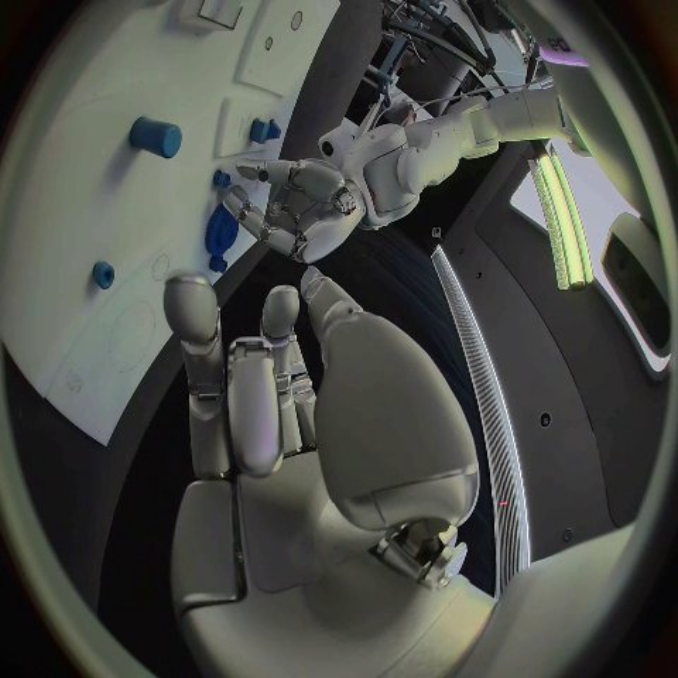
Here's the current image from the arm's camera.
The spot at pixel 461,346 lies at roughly 1.9 meters from the camera.
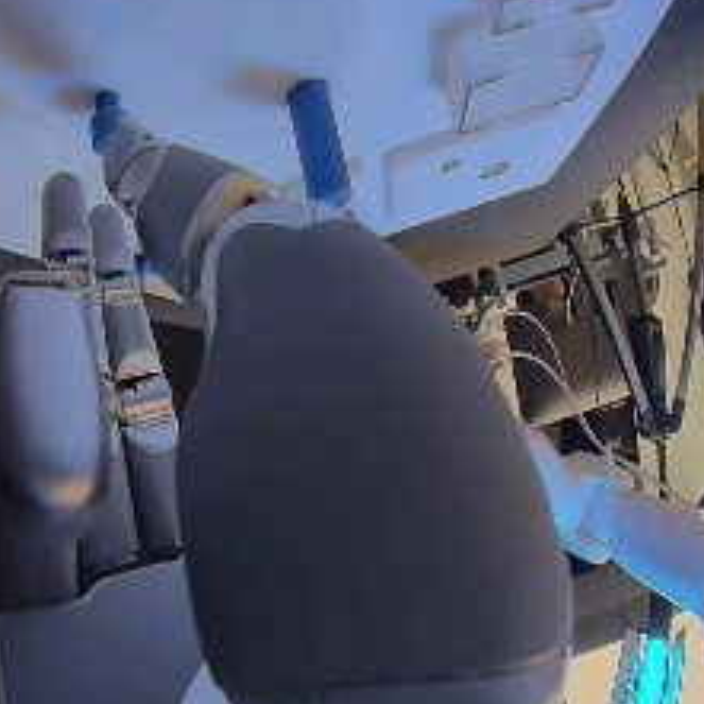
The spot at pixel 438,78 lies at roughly 0.2 meters from the camera.
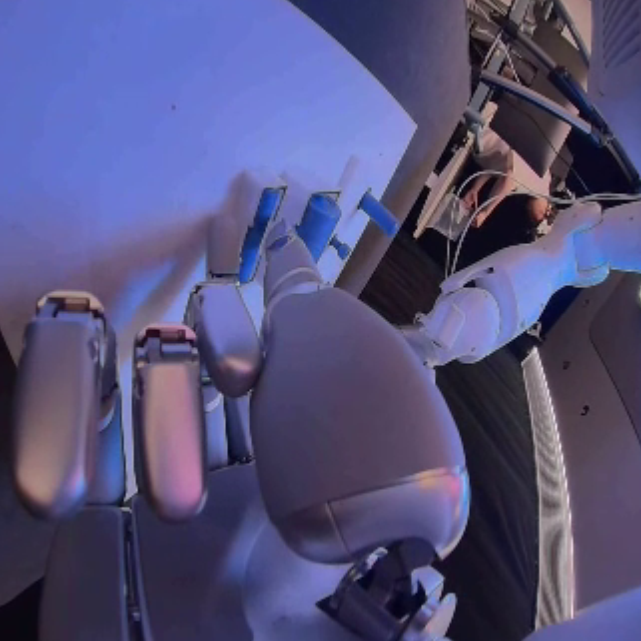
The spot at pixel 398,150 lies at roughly 0.3 meters from the camera.
